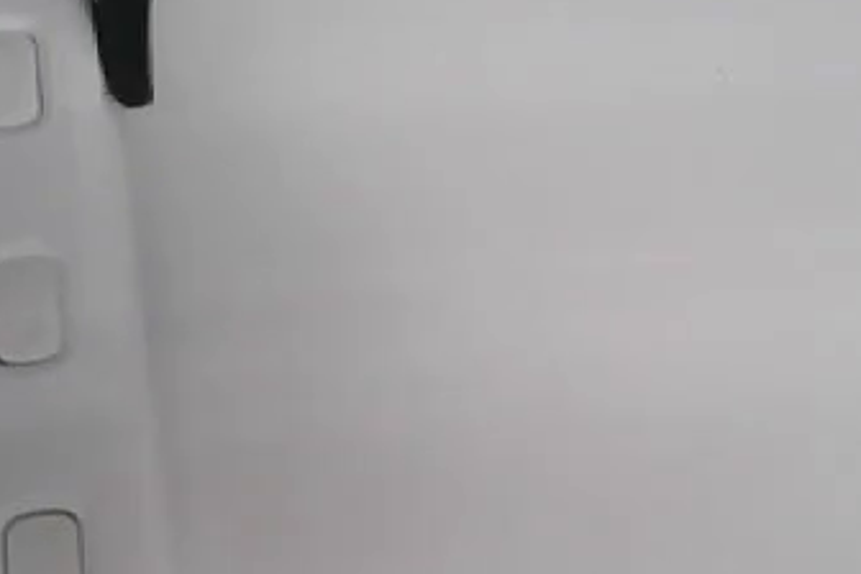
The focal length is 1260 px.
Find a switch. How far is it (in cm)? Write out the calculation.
Pixel: (42, 541)
Edges: (6, 572), (83, 572)
Apparent size = 83 − 6 = 77 px
Real size ≈ 1.1 cm
Distance = focal length × real size / apparent size = 1260 × 1.1 / 77 = 18.0 cm
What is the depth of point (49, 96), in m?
0.22
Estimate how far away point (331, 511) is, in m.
0.23
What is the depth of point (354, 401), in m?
0.23
